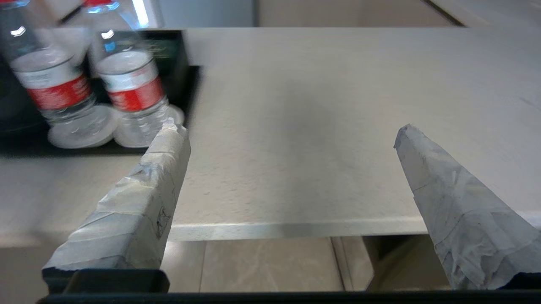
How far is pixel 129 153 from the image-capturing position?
1.337 feet

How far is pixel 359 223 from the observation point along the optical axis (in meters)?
0.337

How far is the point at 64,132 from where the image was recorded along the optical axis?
0.395 metres

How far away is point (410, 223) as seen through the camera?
338 mm

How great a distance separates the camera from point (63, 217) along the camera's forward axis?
13.31 inches

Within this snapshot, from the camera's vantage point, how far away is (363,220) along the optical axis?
1.104 ft

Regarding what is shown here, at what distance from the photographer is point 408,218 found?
33.7 centimetres

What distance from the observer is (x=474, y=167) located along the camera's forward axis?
381 millimetres

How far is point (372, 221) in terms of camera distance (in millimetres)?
336
